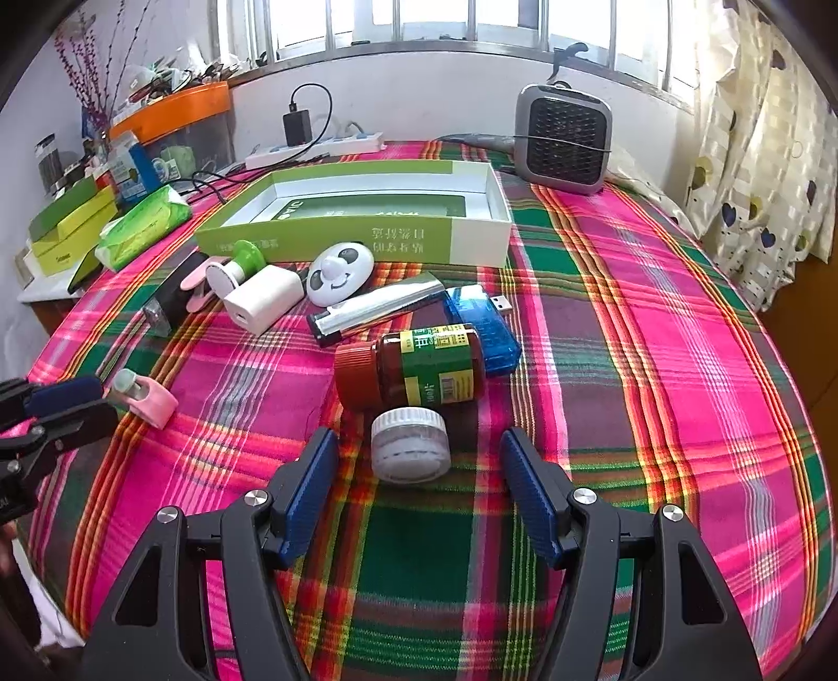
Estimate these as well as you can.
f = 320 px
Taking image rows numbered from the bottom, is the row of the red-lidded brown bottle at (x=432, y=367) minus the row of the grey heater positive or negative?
Negative

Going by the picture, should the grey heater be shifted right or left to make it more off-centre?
Right

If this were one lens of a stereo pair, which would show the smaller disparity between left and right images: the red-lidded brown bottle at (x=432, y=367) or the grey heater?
The grey heater

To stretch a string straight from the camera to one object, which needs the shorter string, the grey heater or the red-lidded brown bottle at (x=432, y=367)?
The red-lidded brown bottle

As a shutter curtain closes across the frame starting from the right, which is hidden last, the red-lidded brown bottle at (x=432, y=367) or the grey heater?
The red-lidded brown bottle

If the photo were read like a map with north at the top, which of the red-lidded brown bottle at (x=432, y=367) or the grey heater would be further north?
The grey heater

